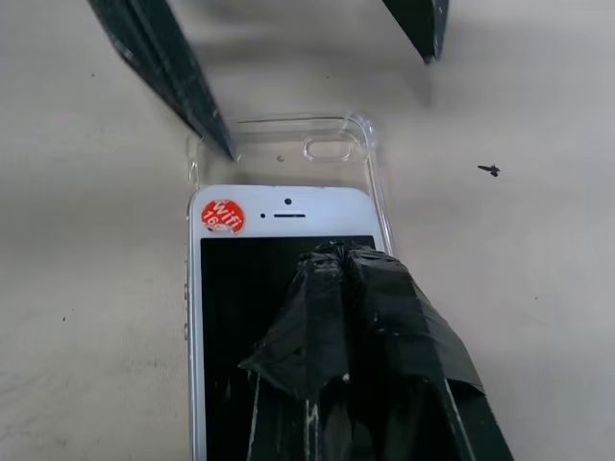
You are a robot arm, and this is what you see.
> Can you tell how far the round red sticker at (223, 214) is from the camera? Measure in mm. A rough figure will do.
102 millimeters.
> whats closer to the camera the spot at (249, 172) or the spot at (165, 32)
The spot at (165, 32).
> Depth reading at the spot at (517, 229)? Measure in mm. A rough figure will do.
125 millimeters.
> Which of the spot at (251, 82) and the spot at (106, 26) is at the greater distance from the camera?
The spot at (251, 82).
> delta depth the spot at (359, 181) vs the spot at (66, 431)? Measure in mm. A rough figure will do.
32 millimeters.
